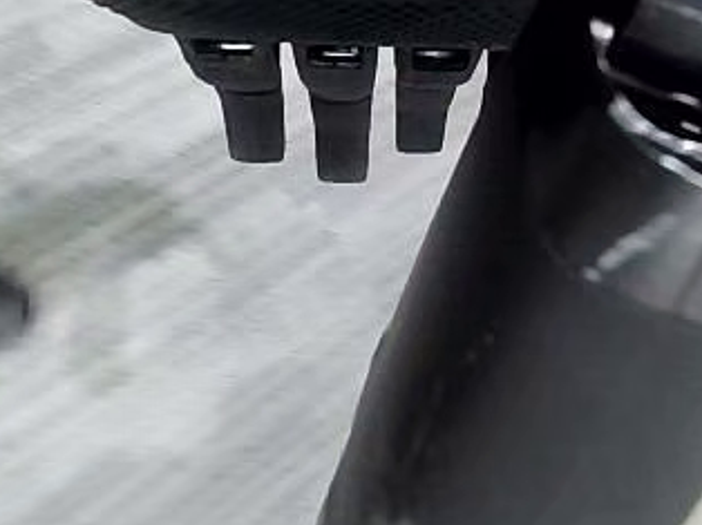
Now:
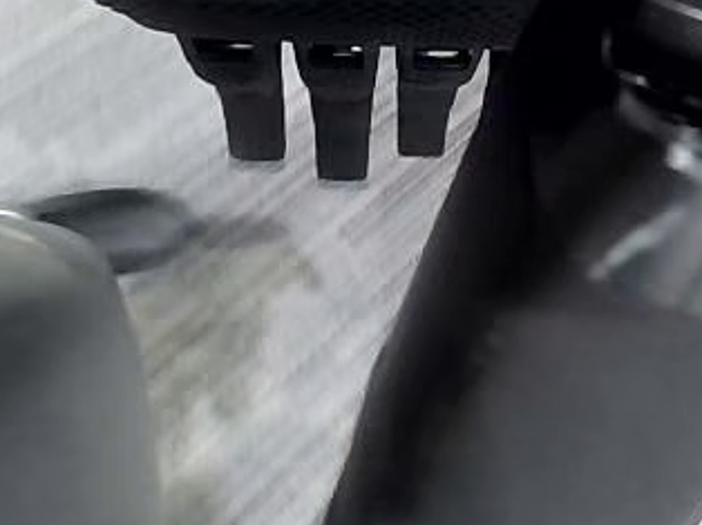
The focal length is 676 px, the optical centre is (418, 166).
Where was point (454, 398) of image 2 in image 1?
on the gripper
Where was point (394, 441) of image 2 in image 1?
on the gripper
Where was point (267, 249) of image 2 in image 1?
hidden
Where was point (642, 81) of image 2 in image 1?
on the gripper
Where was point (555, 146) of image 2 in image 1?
on the gripper
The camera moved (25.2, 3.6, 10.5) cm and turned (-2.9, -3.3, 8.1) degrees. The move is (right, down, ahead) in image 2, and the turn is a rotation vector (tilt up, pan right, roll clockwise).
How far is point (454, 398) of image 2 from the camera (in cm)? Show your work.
In image 1: it moves with the camera, so can't triangulate
Depth ≈ 6.6 cm
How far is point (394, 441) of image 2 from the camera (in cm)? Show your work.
In image 1: it moves with the camera, so can't triangulate
Depth ≈ 7.2 cm
